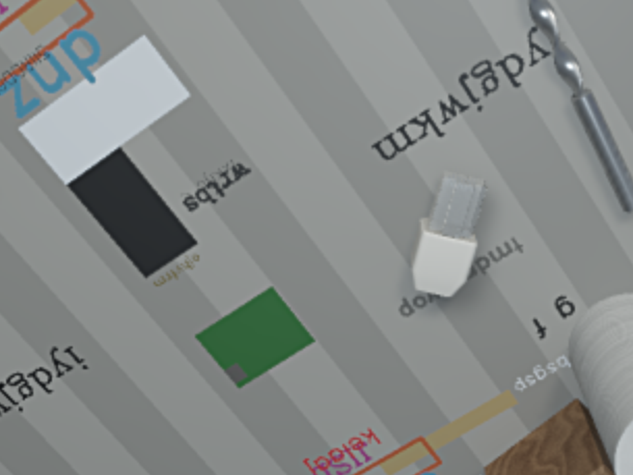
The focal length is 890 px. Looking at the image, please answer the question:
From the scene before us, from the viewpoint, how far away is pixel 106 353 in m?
0.27

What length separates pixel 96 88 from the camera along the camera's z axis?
239 millimetres

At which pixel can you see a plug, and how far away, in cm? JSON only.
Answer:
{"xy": [447, 235], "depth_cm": 23.4}

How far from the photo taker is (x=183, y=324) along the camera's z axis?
0.858ft

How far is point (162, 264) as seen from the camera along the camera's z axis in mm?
255

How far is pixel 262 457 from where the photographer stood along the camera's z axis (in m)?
0.28

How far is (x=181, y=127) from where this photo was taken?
24.1cm
